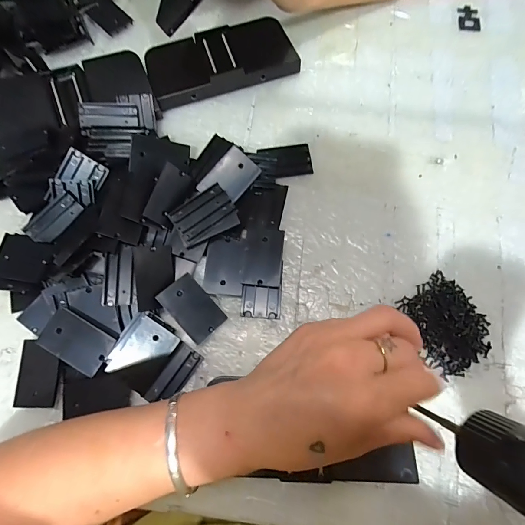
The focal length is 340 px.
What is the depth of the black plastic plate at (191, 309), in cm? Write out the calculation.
Edge pixels: (170, 284), (213, 332)
Actual span ~ 5.7 cm
Apparent span = sqrt((213 - 170)**2 + (332 - 284)**2) = 64 px
Distance from the camera = focal length * actual span / apparent span = 340 * 5.7 / 64 = 30.3 cm
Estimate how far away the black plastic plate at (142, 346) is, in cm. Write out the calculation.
Edge pixels: (154, 314), (105, 372)
Actual span ~ 6.4 cm
Apparent span = sqrt((154 - 105)**2 + (372 - 314)**2) = 76 px
Distance from the camera = focal length * actual span / apparent span = 340 * 6.4 / 76 = 28.6 cm
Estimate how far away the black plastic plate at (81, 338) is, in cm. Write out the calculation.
Edge pixels: (45, 325), (105, 362)
Actual span ~ 5.8 cm
Apparent span = sqrt((105 - 45)**2 + (362 - 325)**2) = 70 px
Distance from the camera = focal length * actual span / apparent span = 340 * 5.8 / 70 = 28.2 cm
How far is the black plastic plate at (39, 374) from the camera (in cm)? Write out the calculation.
Edge pixels: (35, 340), (24, 408)
Actual span ~ 5.9 cm
Apparent span = sqrt((35 - 24)**2 + (408 - 340)**2) = 69 px
Distance from the camera = focal length * actual span / apparent span = 340 * 5.9 / 69 = 29.1 cm
